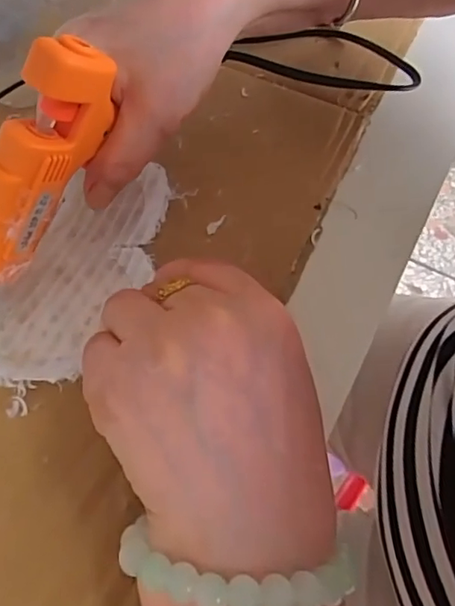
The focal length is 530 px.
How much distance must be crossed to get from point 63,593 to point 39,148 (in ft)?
0.521

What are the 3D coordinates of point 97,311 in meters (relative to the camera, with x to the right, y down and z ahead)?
(-0.064, 0.001, 0.256)

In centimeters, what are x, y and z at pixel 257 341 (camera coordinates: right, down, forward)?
(0.8, 0.9, 18.5)

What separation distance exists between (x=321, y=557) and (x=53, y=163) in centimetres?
16.1

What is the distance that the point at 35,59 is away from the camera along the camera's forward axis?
17.1 centimetres

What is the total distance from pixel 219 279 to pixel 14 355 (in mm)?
103

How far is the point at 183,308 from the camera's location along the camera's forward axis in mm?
189

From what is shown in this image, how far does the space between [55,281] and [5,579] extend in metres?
0.120

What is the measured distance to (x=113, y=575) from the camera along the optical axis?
214 millimetres

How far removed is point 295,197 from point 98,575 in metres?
0.201

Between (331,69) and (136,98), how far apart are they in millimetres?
210

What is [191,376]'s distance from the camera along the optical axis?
17.3 centimetres

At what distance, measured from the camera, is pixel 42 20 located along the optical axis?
1.174 ft

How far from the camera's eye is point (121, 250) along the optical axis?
269mm

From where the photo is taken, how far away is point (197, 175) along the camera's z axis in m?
0.299

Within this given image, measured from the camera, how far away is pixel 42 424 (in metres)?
0.228

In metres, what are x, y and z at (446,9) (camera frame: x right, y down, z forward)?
(0.128, -0.176, 0.300)

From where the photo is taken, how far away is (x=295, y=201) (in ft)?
0.996
